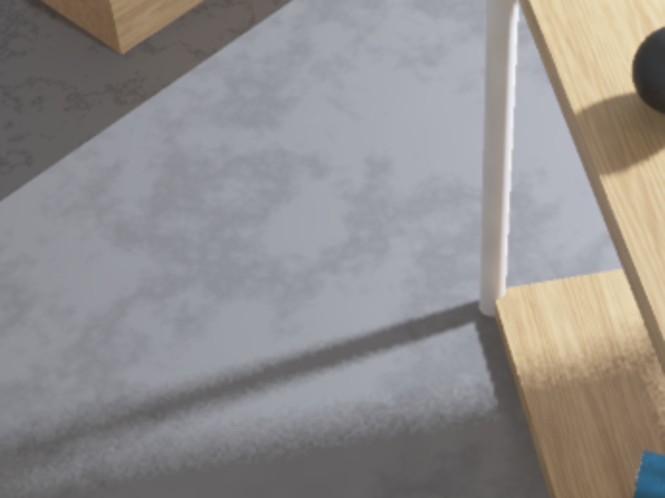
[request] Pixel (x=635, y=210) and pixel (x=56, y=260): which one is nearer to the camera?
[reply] Pixel (x=635, y=210), I think.
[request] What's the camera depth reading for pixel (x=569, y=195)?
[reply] Its depth is about 1109 mm.
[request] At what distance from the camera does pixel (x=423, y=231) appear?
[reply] About 1094 mm from the camera.
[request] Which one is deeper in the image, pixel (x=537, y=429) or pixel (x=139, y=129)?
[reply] It would be pixel (x=139, y=129).
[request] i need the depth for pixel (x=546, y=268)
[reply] That's 1063 mm.
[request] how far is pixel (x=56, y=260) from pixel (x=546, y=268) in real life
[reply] Approximately 358 mm.
